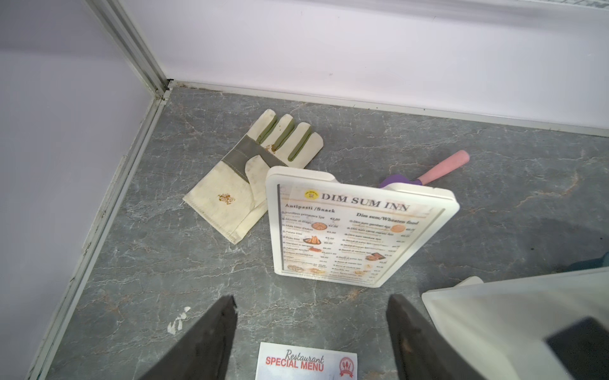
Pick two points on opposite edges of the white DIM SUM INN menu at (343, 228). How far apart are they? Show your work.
Physical span ~ 16.7 cm
Edge pixels: (269, 218), (426, 240)
Span in the image = sqrt((426 - 269)**2 + (240 - 218)**2) = 159 px
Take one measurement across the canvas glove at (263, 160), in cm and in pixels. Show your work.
Physical span ~ 24.2 cm
Edge pixels: (208, 222), (294, 128)
Span in the image = sqrt((294 - 208)**2 + (222 - 128)**2) = 127 px
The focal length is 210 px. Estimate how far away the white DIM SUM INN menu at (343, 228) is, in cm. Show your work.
Depth = focal length * physical span / span in the image = 210 * 16.7 / 159 = 22.1 cm
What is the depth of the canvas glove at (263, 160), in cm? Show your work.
Depth = focal length * physical span / span in the image = 210 * 24.2 / 127 = 40.0 cm
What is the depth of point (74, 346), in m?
0.302
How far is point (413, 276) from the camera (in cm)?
35.8
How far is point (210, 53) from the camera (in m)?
0.447
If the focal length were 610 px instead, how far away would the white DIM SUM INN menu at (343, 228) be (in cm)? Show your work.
Depth = focal length * physical span / span in the image = 610 * 16.7 / 159 = 64.1 cm
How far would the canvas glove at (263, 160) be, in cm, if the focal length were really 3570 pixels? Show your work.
Depth = focal length * physical span / span in the image = 3570 * 24.2 / 127 = 680.3 cm
